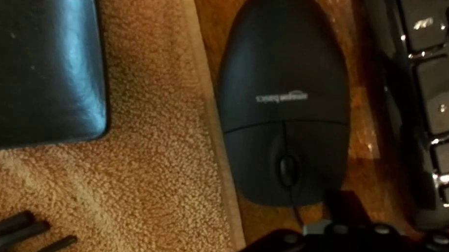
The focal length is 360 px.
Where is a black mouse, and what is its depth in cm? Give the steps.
Location: (282, 89)
Opposite edges: (217, 103), (349, 103)
Size in the image = 349 - 217 = 132 px
Physical size ≈ 6.1 cm
Distance from the camera = focal length * physical size / size in the image = 360 * 6.1 / 132 = 16.6 cm
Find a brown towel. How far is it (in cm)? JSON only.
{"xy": [131, 190], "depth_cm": 19.5}
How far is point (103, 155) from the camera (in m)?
0.190
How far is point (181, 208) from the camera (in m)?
0.198
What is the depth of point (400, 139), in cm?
17.2
